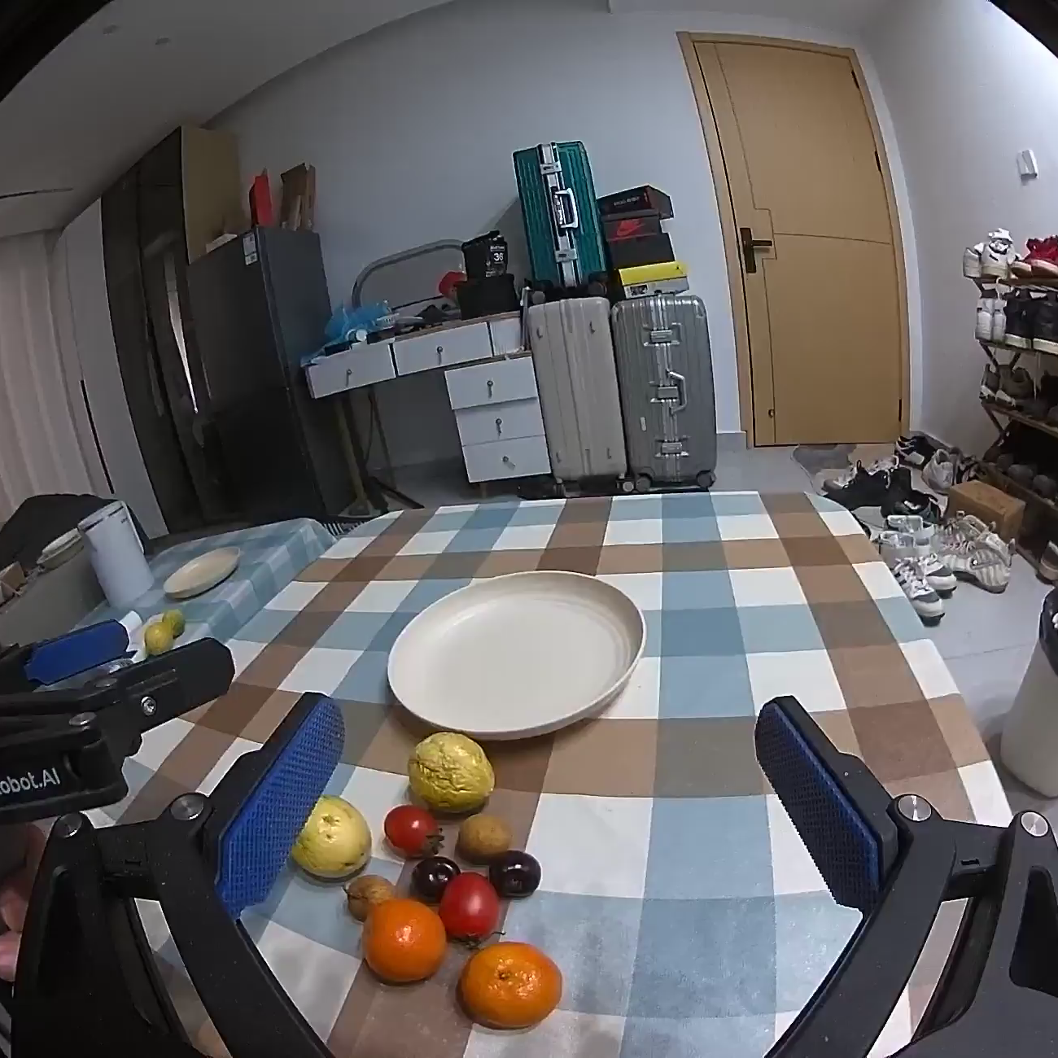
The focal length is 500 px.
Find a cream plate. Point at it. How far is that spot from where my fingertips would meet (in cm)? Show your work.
Where the fingertips would meet: at (553, 700), depth ≈ 12.9 cm
Cream plate: at (515, 655), depth ≈ 39.0 cm
Ahead = object depth − fingertip depth = 39.0 − 12.9 = 26.1 cm
Right of the fingertips ≈ -2.8 cm
Down from the fingertips ≈ 3.7 cm
Total distance = √(ahead² + right² + down²) = √(26.1² + (-2.8)² + 3.7²) = 26.5 cm
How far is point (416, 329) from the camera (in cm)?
188.3
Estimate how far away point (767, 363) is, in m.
2.111
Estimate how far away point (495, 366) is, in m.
1.787
